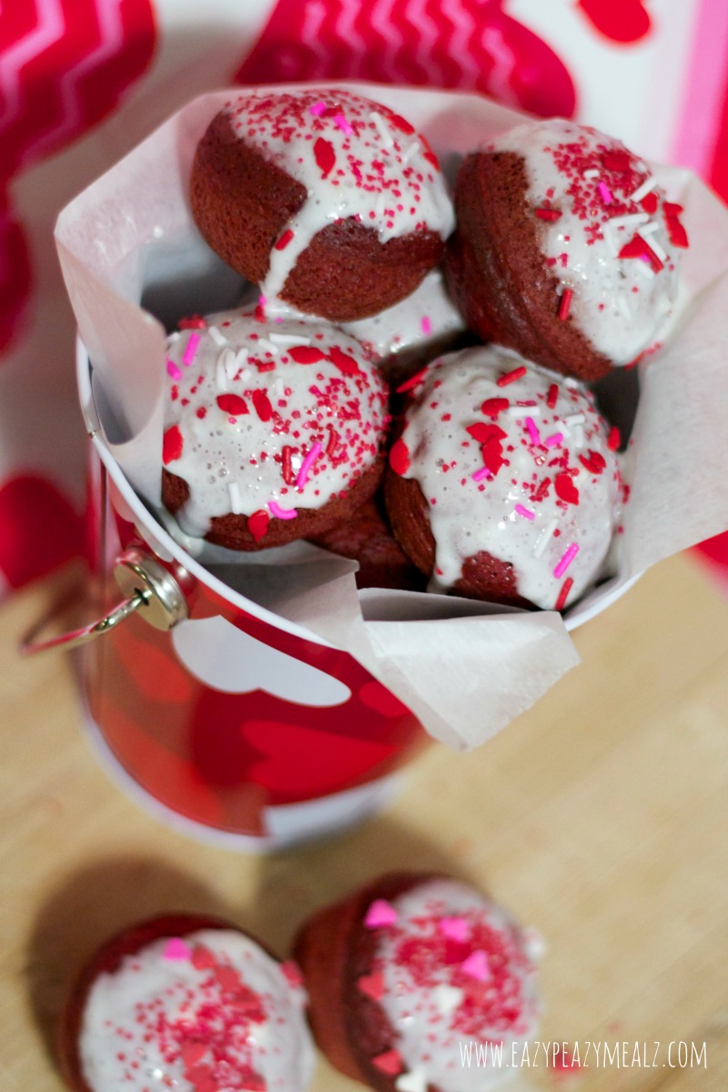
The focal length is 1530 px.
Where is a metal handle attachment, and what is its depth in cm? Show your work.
Position in the image: (138, 596)
Edge pixels: (23, 653), (174, 579)
Apparent size = √((174 - 23)² + (653 - 579)²) = 168 px
Real size ≈ 3.3 cm
Distance = focal length · real size / apparent size = 1530 · 3.3 / 168 = 30.1 cm
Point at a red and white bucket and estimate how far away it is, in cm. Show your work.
Position in the image: (230, 699)
Edge pixels: (77, 362), (344, 825)
Apparent size = √((344 - 77)² + (825 - 362)²) = 534 px
Real size ≈ 12.1 cm
Distance = focal length · real size / apparent size = 1530 · 12.1 / 534 = 34.7 cm
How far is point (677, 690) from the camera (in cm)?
43.3
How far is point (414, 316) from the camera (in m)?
0.34
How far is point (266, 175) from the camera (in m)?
0.31
